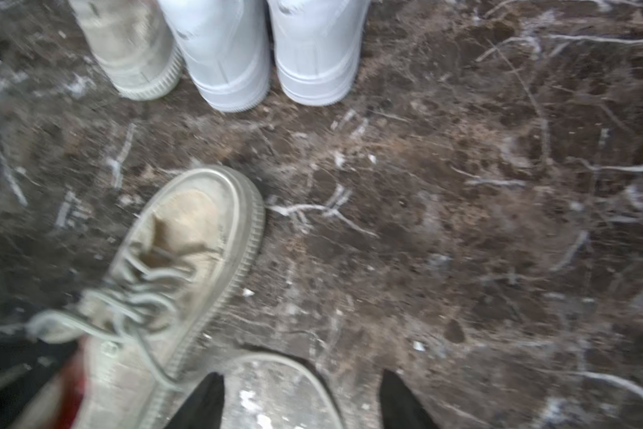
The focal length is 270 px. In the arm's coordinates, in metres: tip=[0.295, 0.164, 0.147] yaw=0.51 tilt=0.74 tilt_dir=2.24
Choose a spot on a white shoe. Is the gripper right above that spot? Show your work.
White shoe: pixel (134, 49)
Spot straight below the gripper: (323, 341)
Offset right in the picture ≈ -0.172 m
Offset up in the picture ≈ 0.249 m
Picture right, in the arm's axes = (cos(yaw), sin(yaw)) = (cos(0.51), sin(0.51)) = (0.873, 0.488)
Picture up, in the arm's axes = (-sin(yaw), cos(yaw)) = (-0.488, 0.873)
Move = offset right · picture right + offset up · picture up = -0.172 · (0.873, 0.488) + 0.249 · (-0.488, 0.873) = (-0.272, 0.133) m
Goal = tip + move = (0.295, 0.164) + (-0.272, 0.133) = (0.023, 0.297) m
Distance to move = √((-0.272)² + 0.133²) = 0.303 m
Lined up (within 0.02 m)? 0.303 ≥ 0.02, so no
